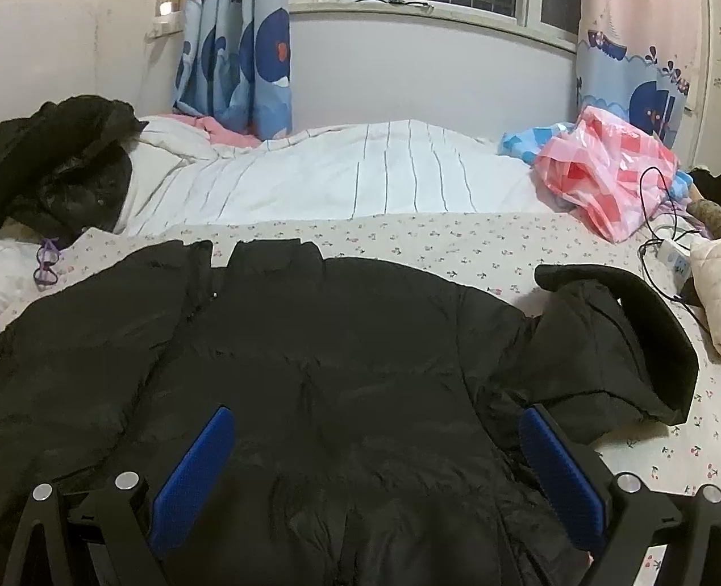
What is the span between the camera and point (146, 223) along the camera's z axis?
0.561 m

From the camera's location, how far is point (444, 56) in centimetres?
84.3

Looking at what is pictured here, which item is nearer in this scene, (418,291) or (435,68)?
(418,291)

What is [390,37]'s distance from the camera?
31.91 inches

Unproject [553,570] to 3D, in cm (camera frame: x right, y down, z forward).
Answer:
(10.0, 14.3, 11.7)

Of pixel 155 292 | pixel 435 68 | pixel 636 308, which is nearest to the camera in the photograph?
pixel 636 308

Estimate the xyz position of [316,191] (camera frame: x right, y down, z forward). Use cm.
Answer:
(-8.1, -18.5, 61.7)

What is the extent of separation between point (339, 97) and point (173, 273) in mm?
797

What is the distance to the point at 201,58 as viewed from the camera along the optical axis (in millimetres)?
717

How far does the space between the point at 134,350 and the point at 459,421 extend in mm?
267

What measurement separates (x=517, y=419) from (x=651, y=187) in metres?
0.731

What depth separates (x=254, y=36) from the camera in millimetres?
689

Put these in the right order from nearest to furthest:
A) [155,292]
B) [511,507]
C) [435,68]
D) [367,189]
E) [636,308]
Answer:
1. [511,507]
2. [636,308]
3. [155,292]
4. [367,189]
5. [435,68]

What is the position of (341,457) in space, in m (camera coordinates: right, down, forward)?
(-0.012, 0.096, 0.190)

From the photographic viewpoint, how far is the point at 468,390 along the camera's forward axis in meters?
0.244

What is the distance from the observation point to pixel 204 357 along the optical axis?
0.848ft

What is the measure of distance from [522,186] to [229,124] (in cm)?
76.0

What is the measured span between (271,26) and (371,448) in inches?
36.89

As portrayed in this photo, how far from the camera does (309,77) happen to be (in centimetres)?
86.8

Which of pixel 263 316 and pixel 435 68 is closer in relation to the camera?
pixel 263 316

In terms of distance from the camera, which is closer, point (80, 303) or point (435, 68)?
point (80, 303)

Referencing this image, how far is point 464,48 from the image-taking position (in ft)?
2.703

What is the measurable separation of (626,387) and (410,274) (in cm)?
24.0
